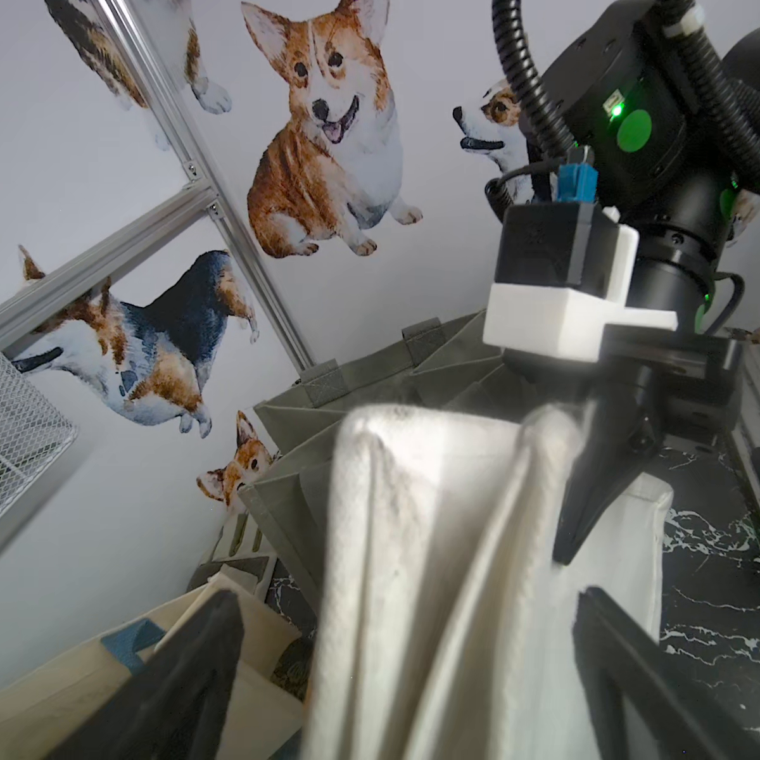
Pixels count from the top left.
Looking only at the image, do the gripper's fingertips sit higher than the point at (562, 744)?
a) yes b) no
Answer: a
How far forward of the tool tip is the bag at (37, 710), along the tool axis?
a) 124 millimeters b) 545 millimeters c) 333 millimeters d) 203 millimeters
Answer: a
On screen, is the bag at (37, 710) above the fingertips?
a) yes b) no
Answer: b
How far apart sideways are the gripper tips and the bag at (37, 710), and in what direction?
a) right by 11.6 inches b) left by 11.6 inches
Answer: b
